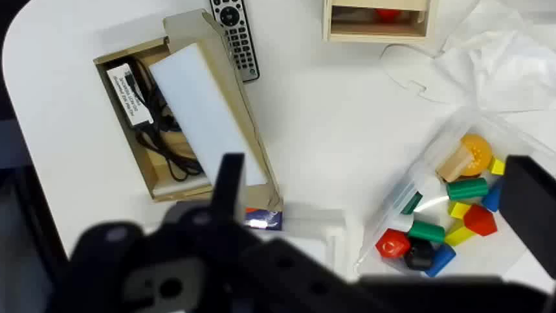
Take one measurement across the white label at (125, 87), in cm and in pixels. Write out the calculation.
True size: about 10.1 cm
Endpoints: (116, 67), (141, 122)
Apparent size = sqrt((141 - 116)^2 + (122 - 67)^2) = 60 px
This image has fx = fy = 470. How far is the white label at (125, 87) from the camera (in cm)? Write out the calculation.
Distance = focal length * true size / apparent size = 470 * 10.1 / 60 = 79.1 cm
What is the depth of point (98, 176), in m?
0.874
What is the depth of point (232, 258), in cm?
9.5
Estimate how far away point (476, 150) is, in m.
0.779
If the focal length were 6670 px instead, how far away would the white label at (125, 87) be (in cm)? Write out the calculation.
Distance = focal length * true size / apparent size = 6670 * 10.1 / 60 = 1122.8 cm
